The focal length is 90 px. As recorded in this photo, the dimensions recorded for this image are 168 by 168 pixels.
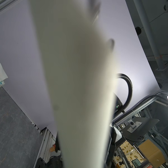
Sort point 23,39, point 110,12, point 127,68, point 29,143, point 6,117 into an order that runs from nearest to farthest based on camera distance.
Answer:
point 6,117 → point 29,143 → point 23,39 → point 110,12 → point 127,68

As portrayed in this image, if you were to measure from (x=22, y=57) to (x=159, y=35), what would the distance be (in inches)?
112.20

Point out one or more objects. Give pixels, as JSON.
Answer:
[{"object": "blurred white band", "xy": [81, 87]}]

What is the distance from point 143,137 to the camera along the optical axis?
1.903ft

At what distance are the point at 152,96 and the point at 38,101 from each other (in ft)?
2.871

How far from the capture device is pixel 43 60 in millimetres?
74

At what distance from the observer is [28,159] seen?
17.36 inches

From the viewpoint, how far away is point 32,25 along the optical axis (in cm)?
56.3

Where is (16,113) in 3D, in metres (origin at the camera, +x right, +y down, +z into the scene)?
(-0.378, 0.152, 0.521)

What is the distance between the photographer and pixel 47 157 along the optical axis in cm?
6.2

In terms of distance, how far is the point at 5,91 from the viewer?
0.529 metres

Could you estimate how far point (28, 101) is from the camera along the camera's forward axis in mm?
623

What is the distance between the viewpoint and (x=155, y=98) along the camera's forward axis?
77.3 centimetres

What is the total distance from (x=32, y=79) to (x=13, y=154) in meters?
0.378

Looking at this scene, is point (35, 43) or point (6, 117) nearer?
point (6, 117)

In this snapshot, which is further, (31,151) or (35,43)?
(35,43)

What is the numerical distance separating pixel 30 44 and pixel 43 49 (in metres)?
0.626

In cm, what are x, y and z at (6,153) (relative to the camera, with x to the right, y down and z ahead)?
(-30.9, 25.5, 36.9)
